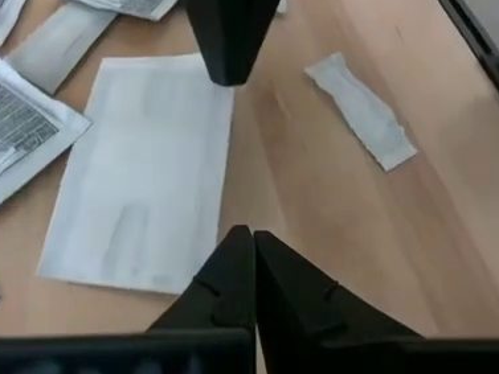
(1) Check this for me: is the plain white packet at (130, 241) wider than 10 cm?
Solution: nope
(2) Tell me which way the plain white packet should move sideways to be centred in the frame.
Solution: right
